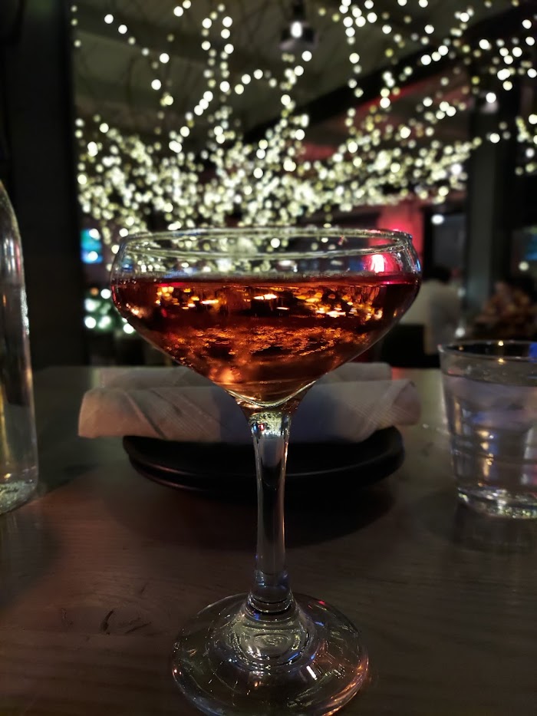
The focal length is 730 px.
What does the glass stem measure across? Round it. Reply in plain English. Close to 1 cm.
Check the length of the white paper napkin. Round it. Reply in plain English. I make the white paper napkin about 17 cm.
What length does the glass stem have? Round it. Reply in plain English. Best guess, 7 cm.
